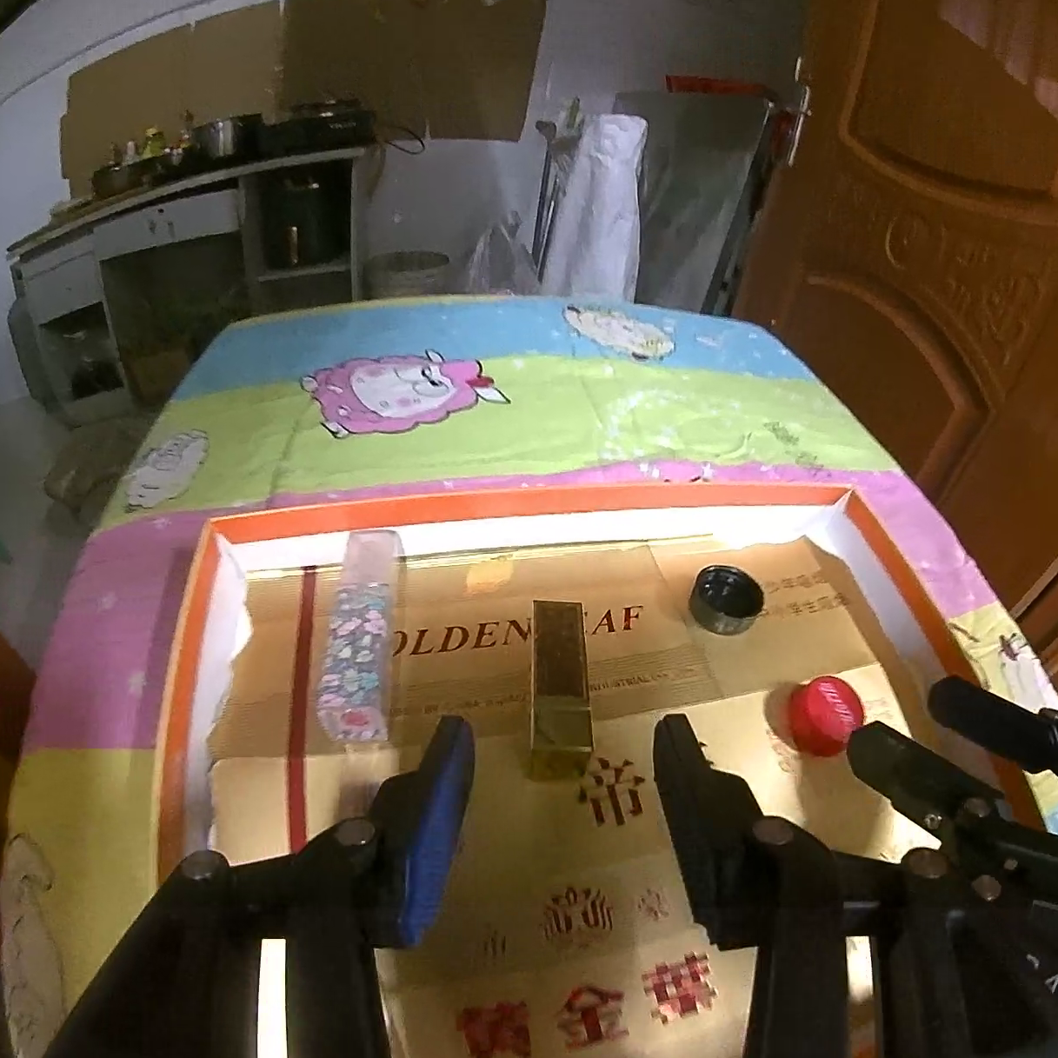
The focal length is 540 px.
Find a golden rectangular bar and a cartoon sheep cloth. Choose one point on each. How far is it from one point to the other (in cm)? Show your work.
Golden rectangular bar: at (562, 697), depth ≈ 15.9 cm
Cartoon sheep cloth: at (435, 435), depth ≈ 28.0 cm
Difference in the image plane ≈ 13.7 cm
Depth difference = 28.0 − 15.9 = 12.1 cm
Total distance = √(difference in the image plane² + depth difference²) = √(13.7² + 12.1²) = 18.3 cm
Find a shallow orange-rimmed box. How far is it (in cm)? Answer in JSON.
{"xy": [183, 662], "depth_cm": 14.1}
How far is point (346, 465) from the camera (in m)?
0.26
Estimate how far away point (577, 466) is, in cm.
27.6
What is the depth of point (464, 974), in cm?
12.0
